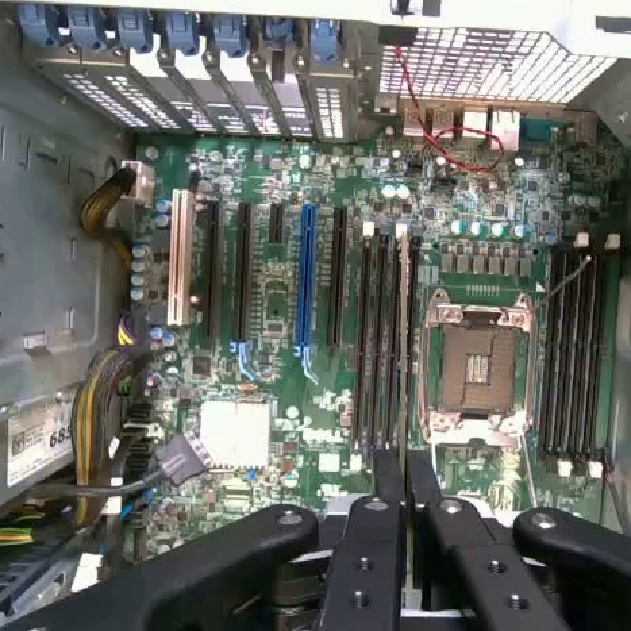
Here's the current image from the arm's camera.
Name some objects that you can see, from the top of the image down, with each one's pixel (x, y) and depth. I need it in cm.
black yellow cable bundle: [97, 206], 27.6 cm
metal expansion slot cover: [183, 210], 32.9 cm
green motherboard: [308, 310], 34.4 cm
black yellow cable bundle: [124, 337], 31.2 cm
metal CPU socket: [477, 374], 35.1 cm
black yellow cable bundle: [92, 424], 26.8 cm

